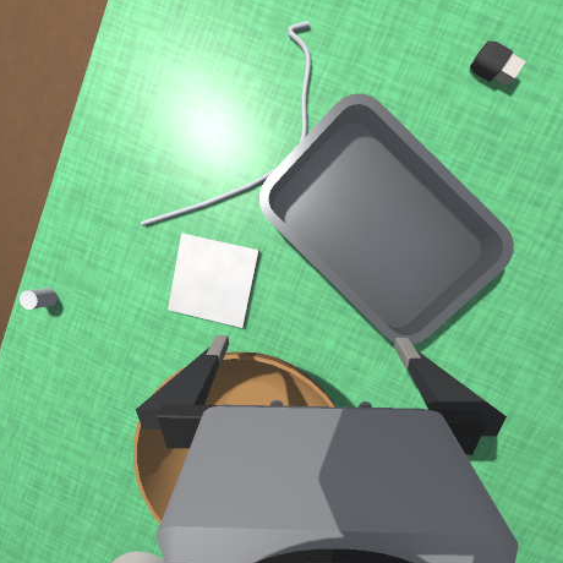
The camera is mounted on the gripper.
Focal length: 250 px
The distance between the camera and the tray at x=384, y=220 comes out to 8.5 inches.
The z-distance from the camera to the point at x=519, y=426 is 8.6 inches.
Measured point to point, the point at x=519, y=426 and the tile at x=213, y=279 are 12.3 inches apart.
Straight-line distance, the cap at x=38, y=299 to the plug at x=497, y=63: 17.5 inches.
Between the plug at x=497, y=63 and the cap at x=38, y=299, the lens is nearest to the plug.
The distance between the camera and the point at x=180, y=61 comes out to 9.1 inches.
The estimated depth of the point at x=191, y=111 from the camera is 9.2 inches.
